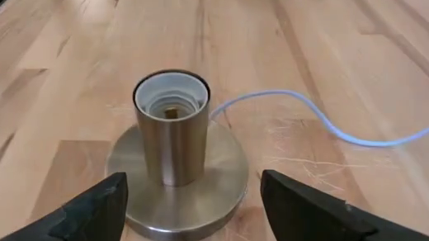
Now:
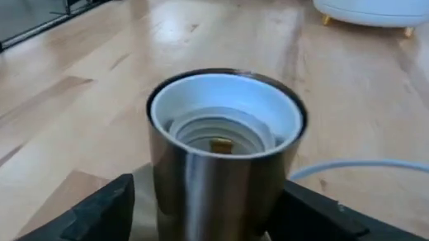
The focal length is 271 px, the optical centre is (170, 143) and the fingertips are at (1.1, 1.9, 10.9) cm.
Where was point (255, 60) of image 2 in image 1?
[172, 26]
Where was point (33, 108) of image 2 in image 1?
[6, 103]
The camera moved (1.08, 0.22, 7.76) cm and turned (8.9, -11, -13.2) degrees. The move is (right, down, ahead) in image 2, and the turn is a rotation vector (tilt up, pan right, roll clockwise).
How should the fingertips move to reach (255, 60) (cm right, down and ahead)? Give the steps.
Match in image 1: (172, 26)
Lens distortion: small
Corrected for the turn = (172, 26) rotated by (-8.9, 11, 13.2) degrees = (244, 80)
Parallax in y = 80 - 60 = 20 px
Pixels from centre = 80 - 143 = -63 px
Depth = (focal length · move down - pixels from centre · move ahead) / parallax = (271 · 0.22 - (-63) · 7.76) / 20 = (59.62 - (-488.88)) / 20 = 548.5 / 20 = 27.4 cm
Right of the camera = (x - centre x) · depth / focal length = (255 - 170) · 27.4 / 271 = 8.6 cm
Down from the camera = (y - centre y) · depth / focal length = (60 - 143) · 27.4 / 271 = -8.4 cm
Offset = (right, down, depth) - fingertips = (8.6, -8.4, 27.4) - (1.1, 1.9, 10.9) = (7.5, -10.3, 16.5) cm
Is that point where the fingertips would close? no
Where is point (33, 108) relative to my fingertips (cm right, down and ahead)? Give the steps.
Match in image 1: (6, 103)
Lens distortion: small
Corrected for the turn = (6, 103) rotated by (-8.9, 11, 13.2) degrees = (79, 120)
Parallax in x = 79 - 33 = 46 px
Pixels from centre = 79 - 170 = -91 px
Depth = (focal length · move right - pixels from centre · move ahead) / parallax = (271 · 1.08 - (-91) · 7.76) / 46 = (292.68 - (-706.16)) / 46 = 998.84 / 46 = 21.7 cm
Right of the camera = (x - centre x) · depth / focal length = (33 - 170) · 21.7 / 271 = -11.0 cm
Down from the camera = (y - centre y) · depth / focal length = (108 - 143) · 21.7 / 271 = -2.8 cm
Offset = (right, down, depth) - fingertips = (-11.0, -2.8, 21.7) - (1.1, 1.9, 10.9) = (-12.1, -4.7, 10.8) cm
Is that point where the fingertips would close? no
